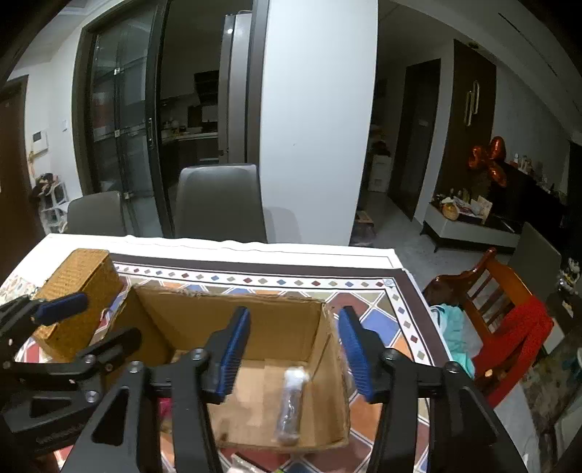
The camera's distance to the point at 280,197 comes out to 130.2 centimeters.
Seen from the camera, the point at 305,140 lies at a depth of 111.1 centimeters.
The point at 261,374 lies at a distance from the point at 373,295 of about 27.9 centimeters.
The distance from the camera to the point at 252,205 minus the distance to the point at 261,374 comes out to 64.2 centimeters.
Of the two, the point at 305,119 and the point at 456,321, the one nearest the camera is the point at 456,321.
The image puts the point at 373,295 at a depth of 44.7 centimeters.
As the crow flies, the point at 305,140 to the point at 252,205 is 50.3 centimeters.
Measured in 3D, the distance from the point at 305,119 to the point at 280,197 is 47.6 centimeters.
